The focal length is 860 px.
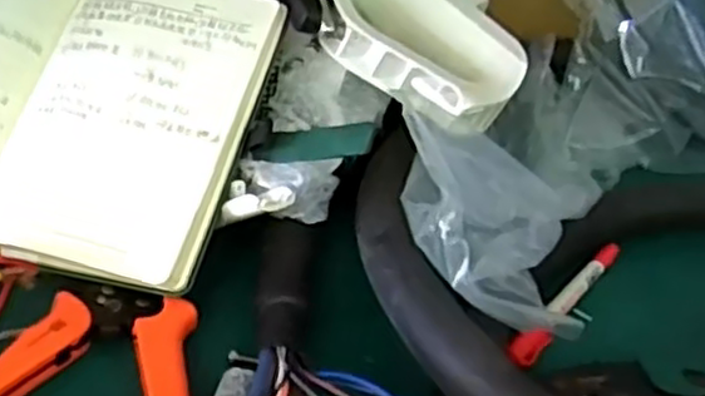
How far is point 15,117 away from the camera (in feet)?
1.69

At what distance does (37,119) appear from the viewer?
0.50 m

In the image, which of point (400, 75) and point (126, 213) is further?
point (400, 75)

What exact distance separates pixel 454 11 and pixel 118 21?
214 millimetres

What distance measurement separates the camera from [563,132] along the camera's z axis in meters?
0.62

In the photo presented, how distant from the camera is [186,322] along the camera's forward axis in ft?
1.50

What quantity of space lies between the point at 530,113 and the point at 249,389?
31.7 cm

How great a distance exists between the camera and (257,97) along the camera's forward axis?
1.726 feet

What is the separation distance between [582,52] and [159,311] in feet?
1.14

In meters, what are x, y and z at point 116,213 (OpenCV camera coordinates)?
(-0.135, 0.009, 0.478)

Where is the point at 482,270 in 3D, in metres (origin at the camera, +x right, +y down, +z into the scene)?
(0.063, 0.036, 0.442)

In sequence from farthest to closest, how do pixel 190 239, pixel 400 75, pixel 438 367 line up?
pixel 400 75
pixel 190 239
pixel 438 367

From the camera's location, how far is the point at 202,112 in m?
0.50

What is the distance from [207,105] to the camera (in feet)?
1.66

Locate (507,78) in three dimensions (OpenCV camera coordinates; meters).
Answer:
(0.094, -0.074, 0.543)

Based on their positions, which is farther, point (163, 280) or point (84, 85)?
point (84, 85)

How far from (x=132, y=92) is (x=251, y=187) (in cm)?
9.5

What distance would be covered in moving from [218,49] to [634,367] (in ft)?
0.97

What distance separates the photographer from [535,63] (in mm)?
613

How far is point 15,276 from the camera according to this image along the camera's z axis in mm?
474

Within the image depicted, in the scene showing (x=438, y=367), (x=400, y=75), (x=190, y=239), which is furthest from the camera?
(x=400, y=75)

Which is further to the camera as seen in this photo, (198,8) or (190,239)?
(198,8)

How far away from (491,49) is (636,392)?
0.711 feet
